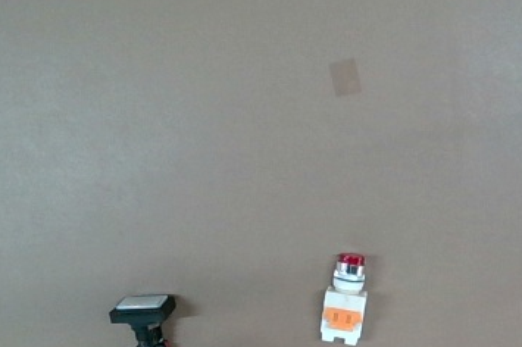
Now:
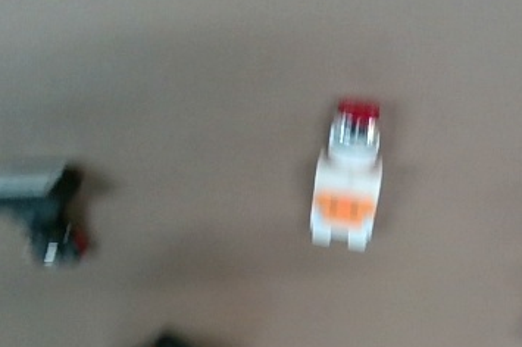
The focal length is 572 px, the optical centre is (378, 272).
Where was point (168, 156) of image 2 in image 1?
[233, 289]
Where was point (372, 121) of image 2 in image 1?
[360, 263]
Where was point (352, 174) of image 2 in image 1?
[347, 295]
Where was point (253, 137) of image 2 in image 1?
[287, 277]
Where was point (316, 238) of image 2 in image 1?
[324, 344]
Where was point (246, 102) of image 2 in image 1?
[284, 255]
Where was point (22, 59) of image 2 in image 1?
[155, 232]
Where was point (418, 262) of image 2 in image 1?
out of view
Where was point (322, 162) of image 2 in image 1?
[329, 289]
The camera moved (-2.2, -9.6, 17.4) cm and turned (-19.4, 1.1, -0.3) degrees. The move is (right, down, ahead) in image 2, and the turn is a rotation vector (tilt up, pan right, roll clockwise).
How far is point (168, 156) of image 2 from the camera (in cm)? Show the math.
In image 1: (233, 289)
Lens distortion: small
With the camera's turn undone = (233, 289) rotated by (19.4, -1.1, 0.3) degrees = (214, 88)
Disparity in y = 88 - 156 = -68 px
Pixels from centre = 88 - 272 = -184 px
Depth = (focal length * move down - pixels from centre * move ahead) / disparity = (572 * (-9.6) - (-184) * 17.4) / (-68) = (-5491.2 - (-3201.6)) / (-68) = -2289.6 / (-68) = 33.7 cm
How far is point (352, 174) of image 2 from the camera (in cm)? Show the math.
In image 1: (347, 295)
Lens distortion: small
With the camera's turn undone = (347, 295) rotated by (19.4, -1.1, 0.3) degrees = (335, 96)
Disparity in y = 96 - 174 = -78 px
Pixels from centre = 96 - 272 = -176 px
Depth = (focal length * move down - pixels from centre * move ahead) / disparity = (572 * (-9.6) - (-176) * 17.4) / (-78) = (-5491.2 - (-3062.4)) / (-78) = -2428.8 / (-78) = 31.1 cm
